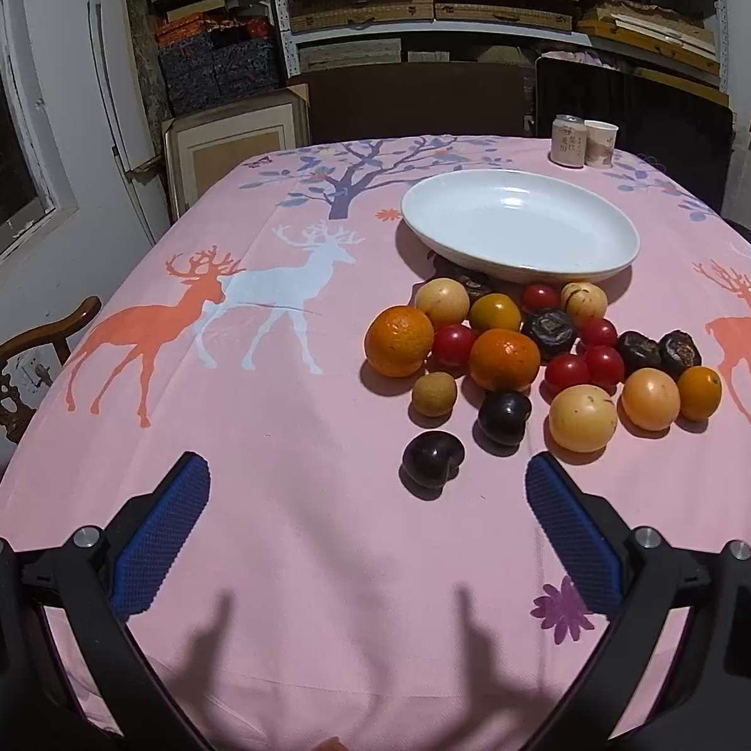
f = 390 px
1. Measure the width of the small round dark purple plum from the image.
Around 0.032 metres
2. Taking depth into account, what's the distance between the small round dark purple plum @ x=433, y=458 and the big white oval plate @ x=519, y=228?
Around 0.304 metres
3. Depth to the small round dark purple plum, please.
Around 0.187 metres
